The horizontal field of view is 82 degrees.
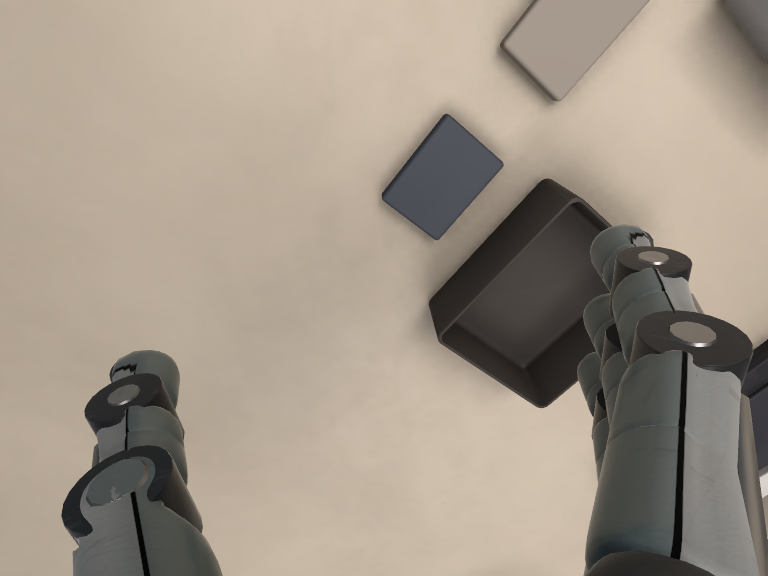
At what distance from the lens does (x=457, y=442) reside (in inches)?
19.29

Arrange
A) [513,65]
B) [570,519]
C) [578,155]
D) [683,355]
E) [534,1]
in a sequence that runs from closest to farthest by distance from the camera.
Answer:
1. [683,355]
2. [534,1]
3. [513,65]
4. [578,155]
5. [570,519]

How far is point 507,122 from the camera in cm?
33.5

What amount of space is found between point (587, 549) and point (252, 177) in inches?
13.54

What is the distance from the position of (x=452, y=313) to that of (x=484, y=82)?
0.174m

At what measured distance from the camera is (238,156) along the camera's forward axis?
1.109 feet

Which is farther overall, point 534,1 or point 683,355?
point 534,1

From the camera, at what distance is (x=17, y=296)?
1.260ft

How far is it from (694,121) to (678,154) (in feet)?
0.083

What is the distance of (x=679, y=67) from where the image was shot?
1.060 ft

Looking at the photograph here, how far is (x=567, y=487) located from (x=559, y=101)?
44.2 centimetres

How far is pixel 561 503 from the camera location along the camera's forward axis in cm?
54.7

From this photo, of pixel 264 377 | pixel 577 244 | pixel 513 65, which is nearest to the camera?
pixel 513 65

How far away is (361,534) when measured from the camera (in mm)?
557

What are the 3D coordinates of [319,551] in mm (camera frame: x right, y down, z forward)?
(-84, 342, 570)

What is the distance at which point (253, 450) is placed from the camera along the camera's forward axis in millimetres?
482

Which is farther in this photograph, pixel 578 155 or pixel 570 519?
pixel 570 519

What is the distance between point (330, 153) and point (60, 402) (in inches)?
14.59

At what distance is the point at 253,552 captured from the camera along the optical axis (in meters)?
0.564

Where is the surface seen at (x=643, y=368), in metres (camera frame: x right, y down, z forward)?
(0.037, 0.012, 0.063)

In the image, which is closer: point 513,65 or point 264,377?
point 513,65

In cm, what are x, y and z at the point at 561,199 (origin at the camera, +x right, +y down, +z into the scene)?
(12.6, -6.3, 31.3)

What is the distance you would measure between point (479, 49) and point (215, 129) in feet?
0.659
